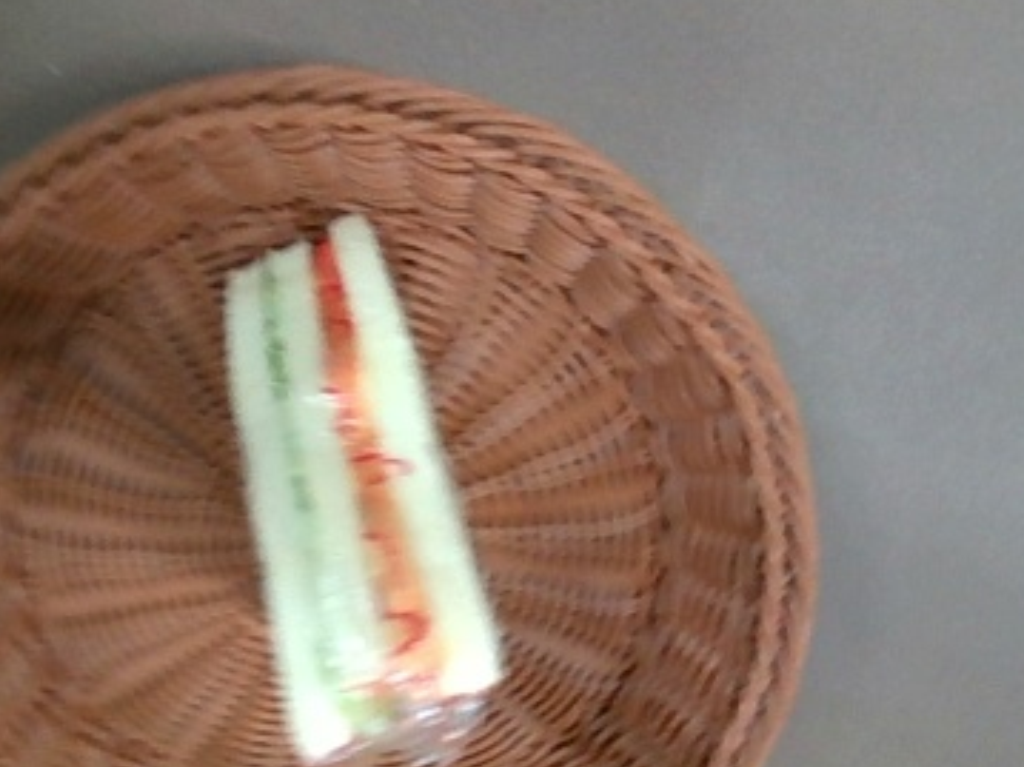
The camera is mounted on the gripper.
Input: Measure the sandwich at [360, 486] to the basket at [61, 651], straight line. In cm, please.
Output: Approx. 16.1 centimetres
Input: Estimate the sandwich's real width, not how big it looks in the image. In cm, please.
Output: Approx. 5.2 centimetres
Input: Which is closer to where the photo was taken from, the sandwich or the basket?
Output: The sandwich
